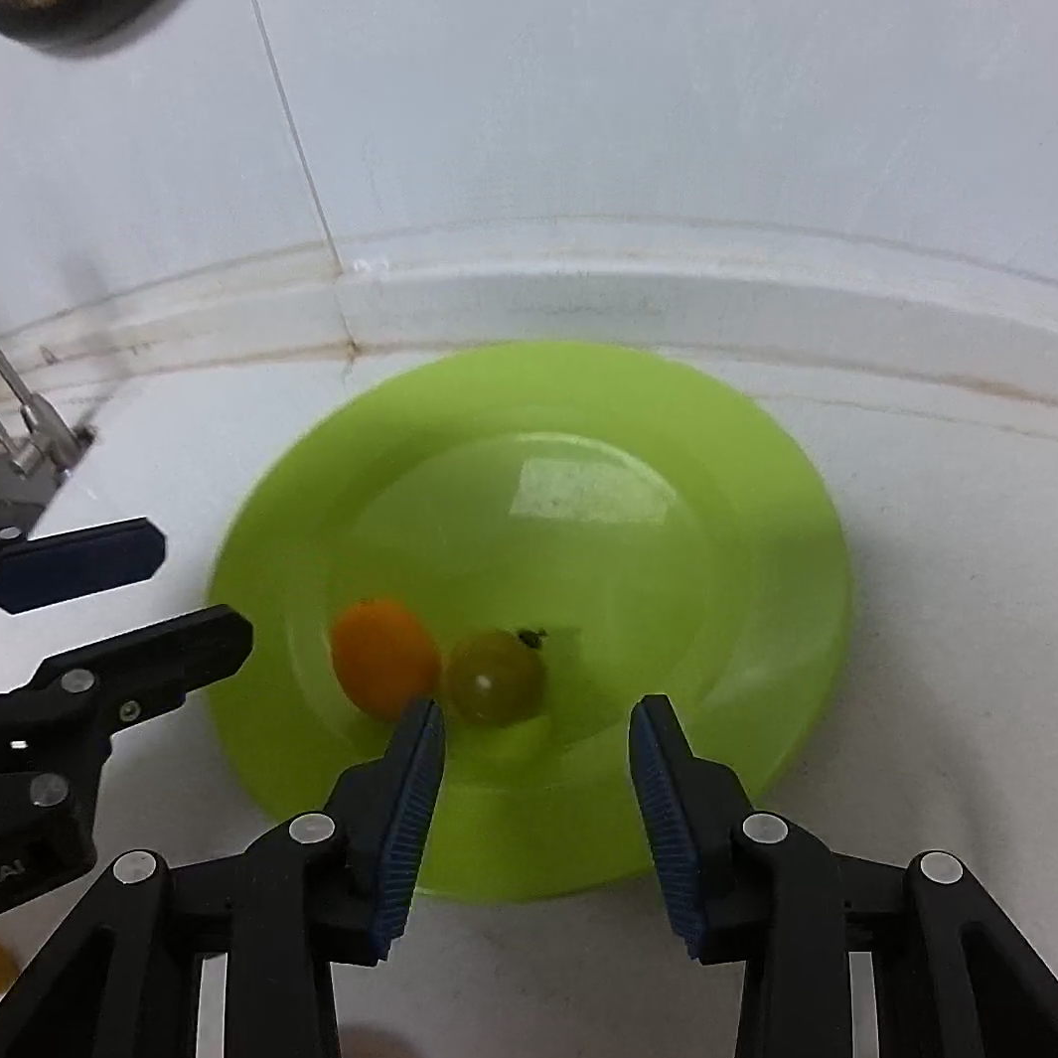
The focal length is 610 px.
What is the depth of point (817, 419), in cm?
23.9
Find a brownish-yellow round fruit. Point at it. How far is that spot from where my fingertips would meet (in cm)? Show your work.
Where the fingertips would meet: pixel (540, 717), depth ~ 12.9 cm
Brownish-yellow round fruit: pixel (497, 670), depth ~ 15.9 cm
Ahead = object depth - fingertip depth = 15.9 - 12.9 = 3.0 cm
Right of the fingertips ~ -1.1 cm
Down from the fingertips ~ -0.5 cm
Distance = sqrt(ahead**2 + right**2 + down**2) = sqrt(3.0**2 + (-1.1)**2 + (-0.5)**2) = 3.2 cm
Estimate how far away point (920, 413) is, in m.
0.235
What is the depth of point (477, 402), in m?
0.250
